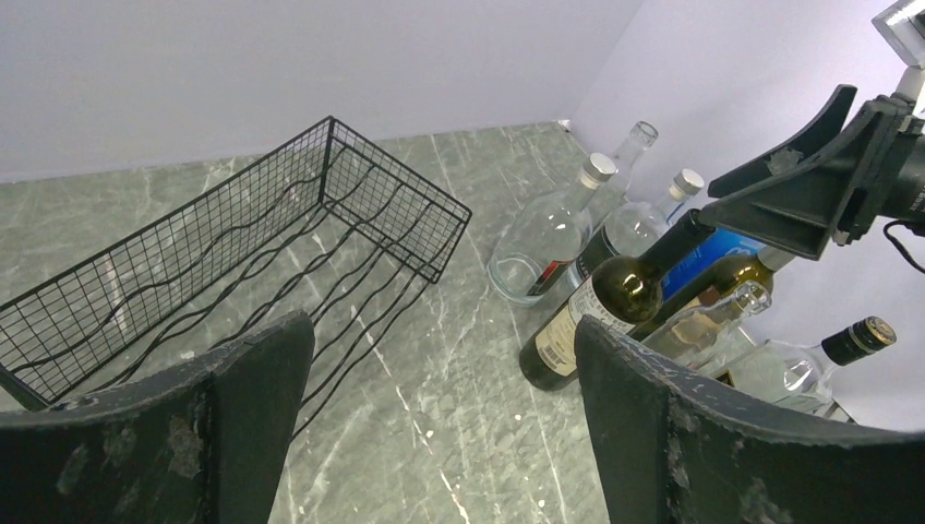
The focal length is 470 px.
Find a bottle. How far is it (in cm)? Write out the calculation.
Location: (617, 295)
Edges: (594, 271), (636, 323)
Apparent size = √((636 − 594)² + (323 − 271)²) = 67 px
Real size ≈ 6.4 cm
Depth = focal length × real size ÷ apparent size = 470 × 6.4 ÷ 67 = 44.9 cm
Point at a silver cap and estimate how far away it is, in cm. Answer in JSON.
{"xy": [599, 166], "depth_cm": 50.7}
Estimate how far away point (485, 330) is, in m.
0.619
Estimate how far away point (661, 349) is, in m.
0.633
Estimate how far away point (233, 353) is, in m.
0.103
